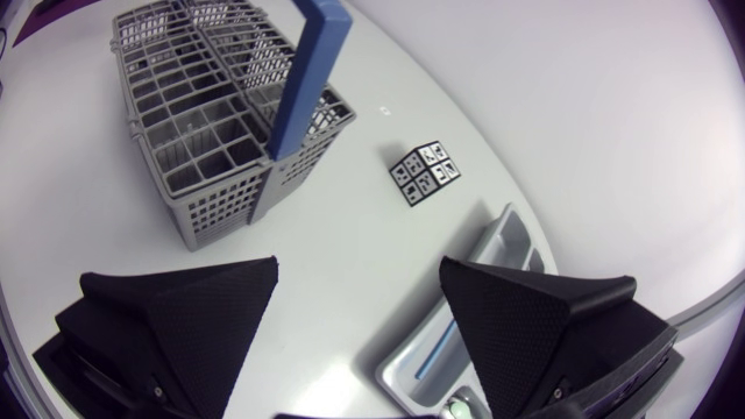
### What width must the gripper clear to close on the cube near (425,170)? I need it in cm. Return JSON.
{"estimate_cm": 8.1}

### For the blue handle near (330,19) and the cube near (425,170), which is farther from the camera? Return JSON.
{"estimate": "cube"}

